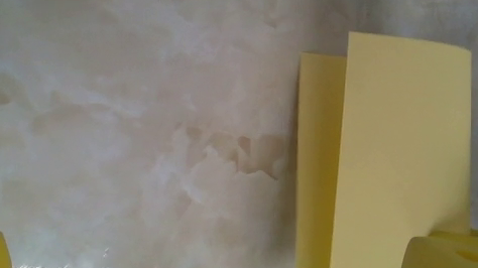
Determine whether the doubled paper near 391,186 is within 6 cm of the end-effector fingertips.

No.

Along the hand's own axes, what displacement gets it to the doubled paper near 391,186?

Right by 9.5 cm; down by 5.3 cm; forward by 9.6 cm.

